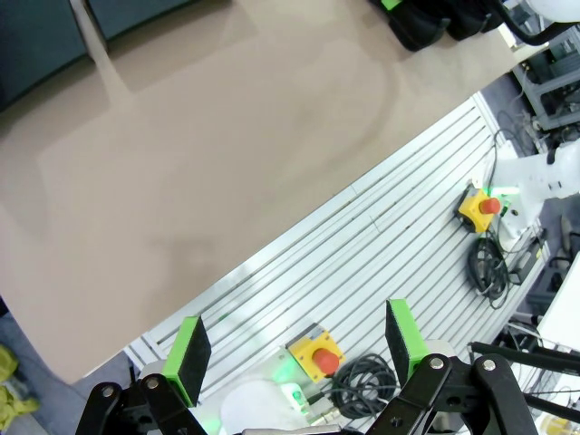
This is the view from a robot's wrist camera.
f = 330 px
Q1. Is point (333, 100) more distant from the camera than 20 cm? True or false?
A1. true

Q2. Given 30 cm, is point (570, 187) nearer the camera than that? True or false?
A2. false

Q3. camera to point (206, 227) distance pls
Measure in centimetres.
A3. 42.4 cm

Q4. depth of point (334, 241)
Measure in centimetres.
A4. 62.9 cm

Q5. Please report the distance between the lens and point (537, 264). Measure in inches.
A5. 32.5 in

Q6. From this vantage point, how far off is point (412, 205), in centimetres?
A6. 68.5 cm

